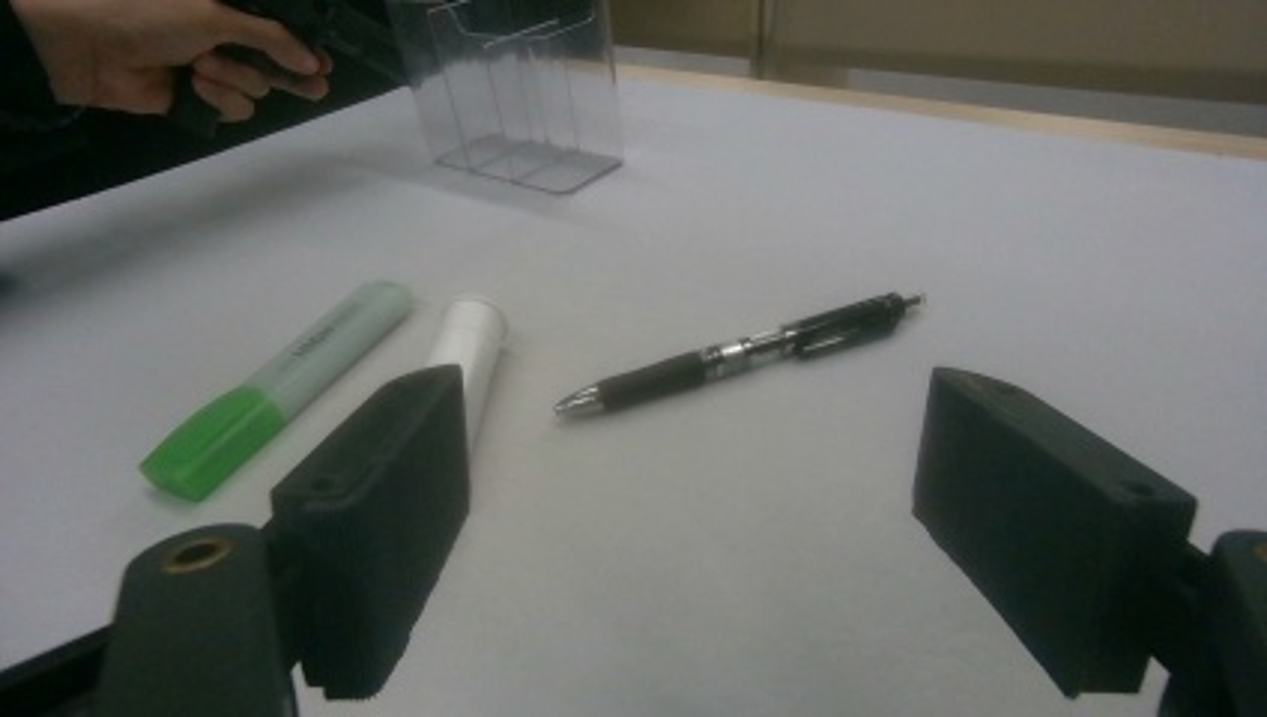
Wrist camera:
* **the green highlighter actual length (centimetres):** 12
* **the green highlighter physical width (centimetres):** 2
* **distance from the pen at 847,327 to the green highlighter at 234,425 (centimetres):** 22
